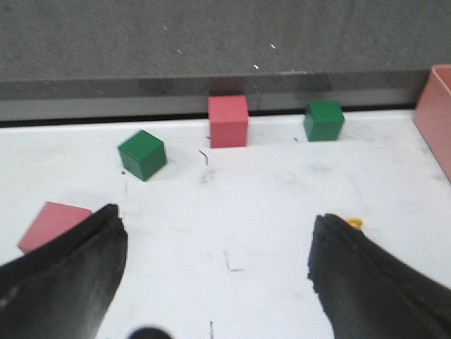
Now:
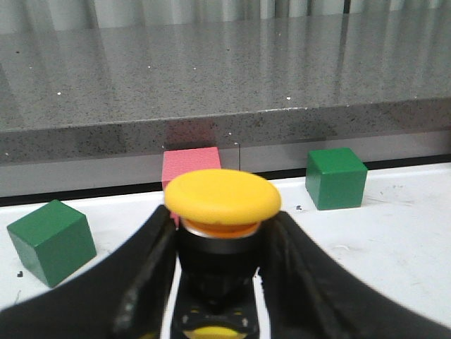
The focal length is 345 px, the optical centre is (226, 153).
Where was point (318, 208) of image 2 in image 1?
[309, 141]
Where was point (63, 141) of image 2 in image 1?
[140, 86]
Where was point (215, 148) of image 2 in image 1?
[244, 97]
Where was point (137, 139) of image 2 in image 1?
[190, 87]
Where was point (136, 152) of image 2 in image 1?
[189, 95]
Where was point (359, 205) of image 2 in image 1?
[336, 139]
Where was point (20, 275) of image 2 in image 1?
[123, 173]
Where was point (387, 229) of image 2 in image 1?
[349, 159]
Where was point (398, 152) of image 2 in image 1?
[373, 101]
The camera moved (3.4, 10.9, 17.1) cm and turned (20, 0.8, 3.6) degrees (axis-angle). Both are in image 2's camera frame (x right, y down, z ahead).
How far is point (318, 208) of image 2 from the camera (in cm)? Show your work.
Same point in image 1: (309, 141)
Lens distortion: small
Without the rotation = (309, 141) rotated by (-20, -0.8, -3.6) degrees = (311, 259)
Shift in y = 259 - 208 = 51 px
Pixels from centre = 259 - 153 = 106 px
Depth = (focal length * move down - pixels from centre * move ahead) / shift = (345 * 10.9 - 106 * 17.1) / 51 = (3760.5 - 1812.6) / 51 = 1947.9 / 51 = 38.2 cm
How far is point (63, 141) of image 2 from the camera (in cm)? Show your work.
Same point in image 1: (140, 86)
Lens distortion: small
Without the rotation = (140, 86) rotated by (-20, -0.8, -3.6) degrees = (135, 213)
Shift in x = 135 - 63 = 72 px
Pixels from centre = 135 - 226 = -91 px
Depth = (focal length * move right - pixels from centre * move ahead) / shift = (345 * 3.4 - (-91) * 17.1) / 72 = (1173 - (-1556.1)) / 72 = 2729.1 / 72 = 37.9 cm
